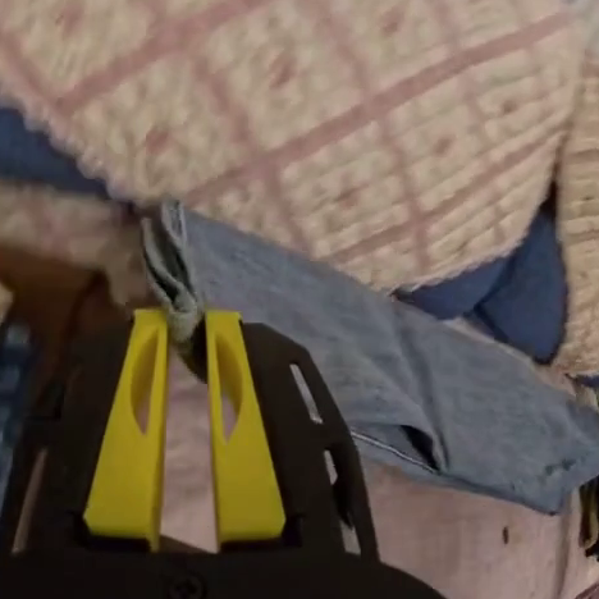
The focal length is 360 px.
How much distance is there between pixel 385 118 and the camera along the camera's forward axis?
1.760 feet

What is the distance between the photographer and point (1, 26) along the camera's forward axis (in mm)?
292

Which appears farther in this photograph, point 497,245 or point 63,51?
point 497,245

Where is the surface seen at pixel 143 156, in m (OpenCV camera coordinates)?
(-0.209, -0.206, 0.455)

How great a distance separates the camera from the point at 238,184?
1.727 ft

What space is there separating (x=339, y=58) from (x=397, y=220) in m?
0.28

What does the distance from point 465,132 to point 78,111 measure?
0.63 m

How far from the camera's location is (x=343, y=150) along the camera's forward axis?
0.54m

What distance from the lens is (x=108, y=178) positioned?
1.486 ft

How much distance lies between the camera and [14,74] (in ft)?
1.07

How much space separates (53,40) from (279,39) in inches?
12.30

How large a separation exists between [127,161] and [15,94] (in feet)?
0.63

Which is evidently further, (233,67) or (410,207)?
(410,207)

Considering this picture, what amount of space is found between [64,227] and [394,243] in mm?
571

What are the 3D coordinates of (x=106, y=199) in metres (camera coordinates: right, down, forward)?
(-0.283, -0.157, 0.480)

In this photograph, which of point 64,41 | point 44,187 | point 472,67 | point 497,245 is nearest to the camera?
point 64,41

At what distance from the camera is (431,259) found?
699 millimetres

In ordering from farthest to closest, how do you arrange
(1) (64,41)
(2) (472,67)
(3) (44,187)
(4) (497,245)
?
1. (4) (497,245)
2. (2) (472,67)
3. (3) (44,187)
4. (1) (64,41)

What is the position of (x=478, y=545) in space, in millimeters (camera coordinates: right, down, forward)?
(386, 462, 594)

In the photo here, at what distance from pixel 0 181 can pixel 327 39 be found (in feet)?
1.83

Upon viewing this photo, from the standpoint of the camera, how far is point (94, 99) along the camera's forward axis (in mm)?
389

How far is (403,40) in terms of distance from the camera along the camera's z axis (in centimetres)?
48.6

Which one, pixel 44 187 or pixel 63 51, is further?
pixel 44 187
